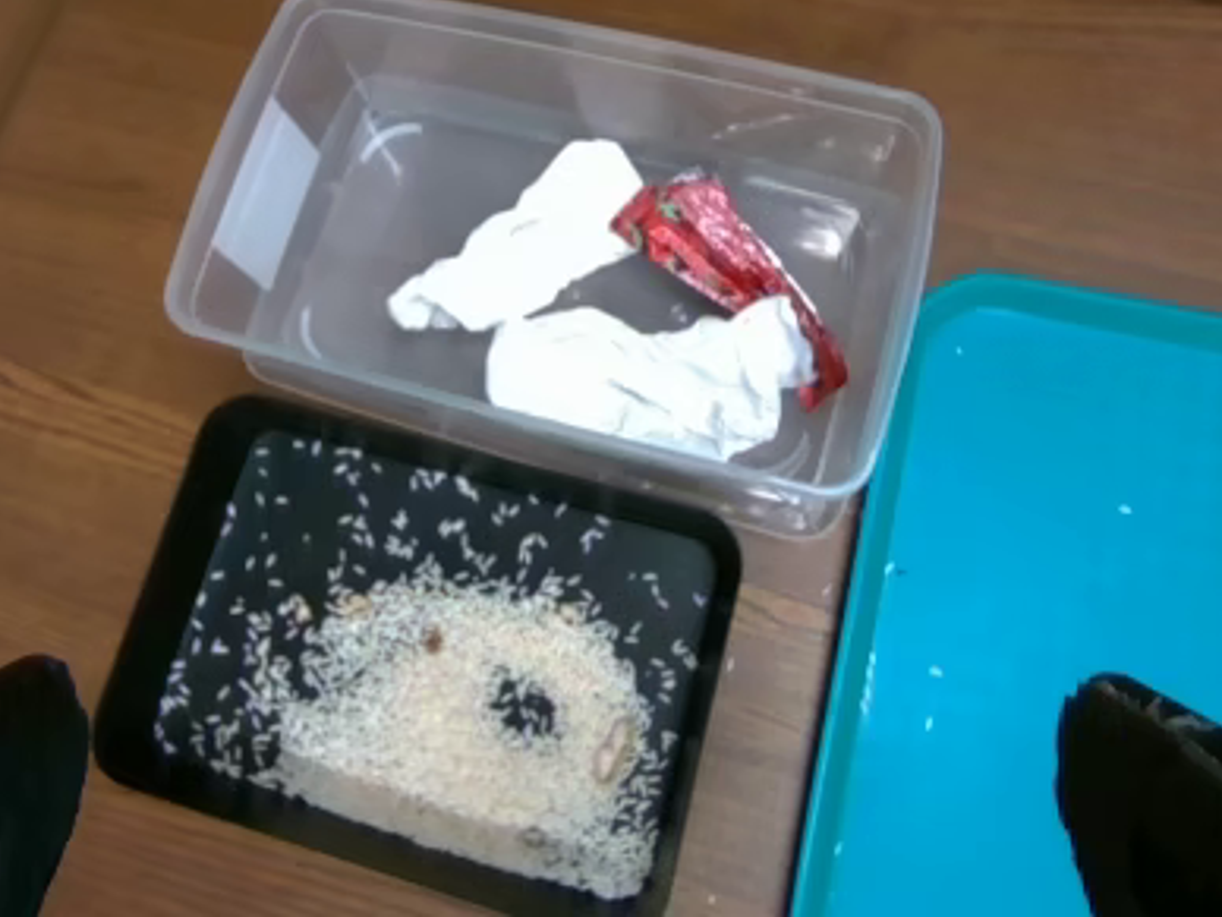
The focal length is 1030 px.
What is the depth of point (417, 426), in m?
0.513
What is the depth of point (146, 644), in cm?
49.2
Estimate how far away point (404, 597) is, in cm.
50.4
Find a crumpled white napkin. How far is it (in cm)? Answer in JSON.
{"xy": [622, 376], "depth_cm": 50.7}
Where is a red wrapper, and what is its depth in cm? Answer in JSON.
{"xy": [716, 256], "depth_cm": 51.2}
